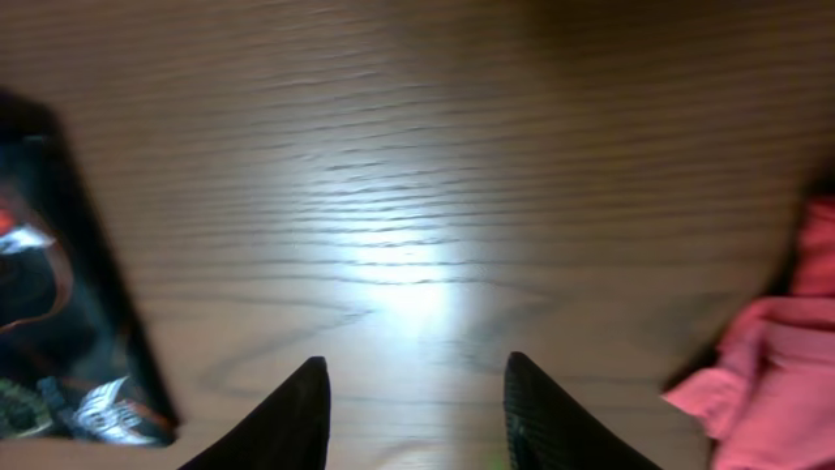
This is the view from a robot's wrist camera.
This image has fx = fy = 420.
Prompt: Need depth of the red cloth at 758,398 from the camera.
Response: Roughly 18.8 cm.

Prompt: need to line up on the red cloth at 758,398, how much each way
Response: Right by 15.4 cm, down by 7.4 cm.

